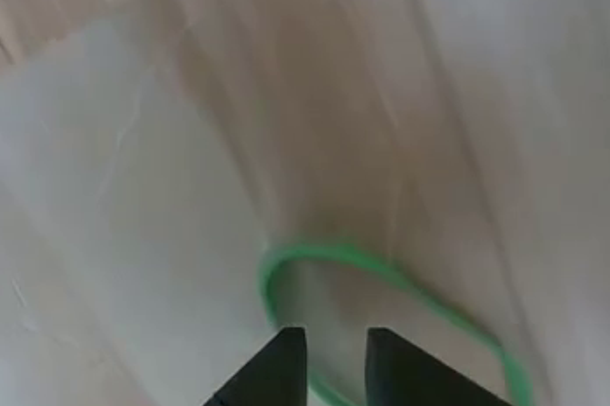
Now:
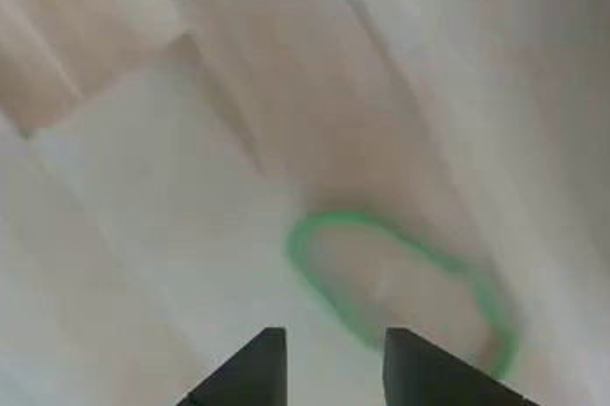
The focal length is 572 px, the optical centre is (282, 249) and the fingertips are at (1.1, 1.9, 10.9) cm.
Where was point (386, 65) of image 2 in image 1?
[428, 62]
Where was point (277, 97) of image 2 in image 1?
[275, 83]
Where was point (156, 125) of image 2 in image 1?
[114, 98]
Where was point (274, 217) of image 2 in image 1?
[248, 235]
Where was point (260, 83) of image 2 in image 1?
[255, 62]
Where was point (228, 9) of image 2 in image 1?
out of view
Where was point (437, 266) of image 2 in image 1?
[459, 326]
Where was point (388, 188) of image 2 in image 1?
[404, 218]
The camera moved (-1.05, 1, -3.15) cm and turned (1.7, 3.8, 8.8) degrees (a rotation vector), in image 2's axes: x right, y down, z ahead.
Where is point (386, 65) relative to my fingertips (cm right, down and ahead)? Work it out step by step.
Same point in image 1: (428, 62)
Lens distortion: small
With the camera's turn undone = (428, 62) rotated by (-1.7, -3.8, -8.8) degrees = (359, 66)
Shift in x = 359 - 386 = -27 px
Pixels from centre = 359 - 282 = 77 px
Depth = (focal length · move right - pixels from centre · move ahead) / shift = (572 · (-1.05) - 77 · (-3.15)) / (-27) = (-600.6 - (-242.55)) / (-27) = -358.05 / (-27) = 13.3 cm
Right of the camera = (x - centre x) · depth / focal length = (386 - 282) · 13.3 / 572 = 2.4 cm
Down from the camera = (y - centre y) · depth / focal length = (65 - 249) · 13.3 / 572 = -4.3 cm
Offset = (right, down, depth) - fingertips = (2.4, -4.3, 13.3) - (1.1, 1.9, 10.9) = (1.3, -6.2, 2.4) cm
Between the fingers? no
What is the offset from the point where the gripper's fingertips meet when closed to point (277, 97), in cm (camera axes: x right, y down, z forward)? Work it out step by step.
Same point in image 1: (275, 83)
Lens distortion: small
With the camera's turn undone = (275, 83) rotated by (-1.7, -3.8, -8.8) degrees = (213, 106)
Shift in x = 213 - 277 = -64 px
Pixels from centre = 213 - 282 = -69 px
Depth = (focal length · move right - pixels from centre · move ahead) / shift = (572 · (-1.05) - (-69) · (-3.15)) / (-64) = (-600.6 - 217.35) / (-64) = -817.95 / (-64) = 12.8 cm
Right of the camera = (x - centre x) · depth / focal length = (277 - 282) · 12.8 / 572 = -0.1 cm
Down from the camera = (y - centre y) · depth / focal length = (97 - 249) · 12.8 / 572 = -3.4 cm
Offset = (right, down, depth) - fingertips = (-0.1, -3.4, 12.8) - (1.1, 1.9, 10.9) = (-1.2, -5.3, 1.9) cm
Between the fingers? no
